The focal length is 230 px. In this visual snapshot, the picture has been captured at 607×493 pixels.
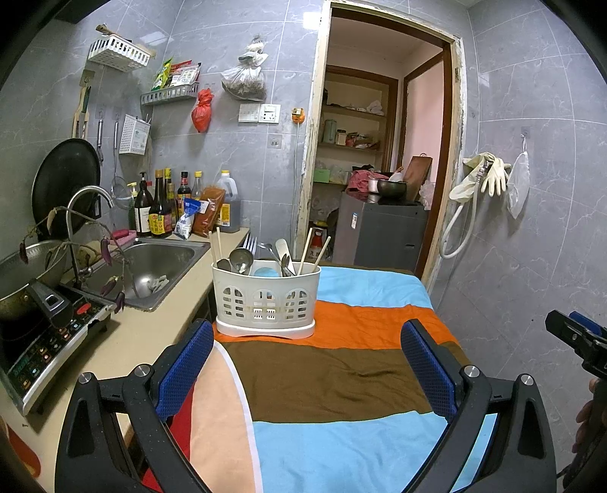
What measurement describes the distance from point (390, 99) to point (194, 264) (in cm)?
227.1

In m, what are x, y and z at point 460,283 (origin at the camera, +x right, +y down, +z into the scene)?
(0.808, 0.142, 1.011)

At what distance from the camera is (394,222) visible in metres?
1.40

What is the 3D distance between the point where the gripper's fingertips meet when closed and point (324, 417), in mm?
226

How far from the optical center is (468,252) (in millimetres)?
964

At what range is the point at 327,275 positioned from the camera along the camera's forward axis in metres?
0.62

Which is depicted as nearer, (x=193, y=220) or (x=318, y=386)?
(x=318, y=386)

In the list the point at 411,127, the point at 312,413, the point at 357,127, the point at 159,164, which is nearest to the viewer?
the point at 312,413

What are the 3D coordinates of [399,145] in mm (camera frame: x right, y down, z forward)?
(883, -1032, 1879)

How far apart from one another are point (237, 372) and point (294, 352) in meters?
0.10

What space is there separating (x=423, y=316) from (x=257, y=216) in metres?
0.77

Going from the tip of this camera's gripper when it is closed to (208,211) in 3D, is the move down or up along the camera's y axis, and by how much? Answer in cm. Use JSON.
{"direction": "up", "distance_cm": 20.8}

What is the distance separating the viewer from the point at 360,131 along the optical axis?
2.06 meters

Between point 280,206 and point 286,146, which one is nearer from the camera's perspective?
point 286,146

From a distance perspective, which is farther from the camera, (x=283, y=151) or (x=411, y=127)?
(x=411, y=127)

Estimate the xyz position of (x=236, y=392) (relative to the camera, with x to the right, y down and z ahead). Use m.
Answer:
(-0.099, 0.197, 0.285)

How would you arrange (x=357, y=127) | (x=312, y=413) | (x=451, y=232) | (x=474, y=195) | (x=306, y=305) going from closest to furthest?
(x=312, y=413) < (x=306, y=305) < (x=474, y=195) < (x=451, y=232) < (x=357, y=127)

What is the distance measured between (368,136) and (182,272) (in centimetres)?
217.0

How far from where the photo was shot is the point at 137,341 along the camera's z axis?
0.32 m

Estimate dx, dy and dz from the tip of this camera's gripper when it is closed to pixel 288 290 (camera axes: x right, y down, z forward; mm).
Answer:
(-26, 21, 244)

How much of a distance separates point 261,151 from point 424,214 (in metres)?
1.12

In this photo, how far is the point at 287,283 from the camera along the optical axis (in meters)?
0.37

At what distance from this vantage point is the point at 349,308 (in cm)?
52.5

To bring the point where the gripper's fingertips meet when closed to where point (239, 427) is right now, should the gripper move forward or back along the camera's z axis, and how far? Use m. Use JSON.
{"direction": "forward", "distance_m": 0.100}

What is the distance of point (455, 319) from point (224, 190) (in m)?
1.27

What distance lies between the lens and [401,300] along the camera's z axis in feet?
1.88

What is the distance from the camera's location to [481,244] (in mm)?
863
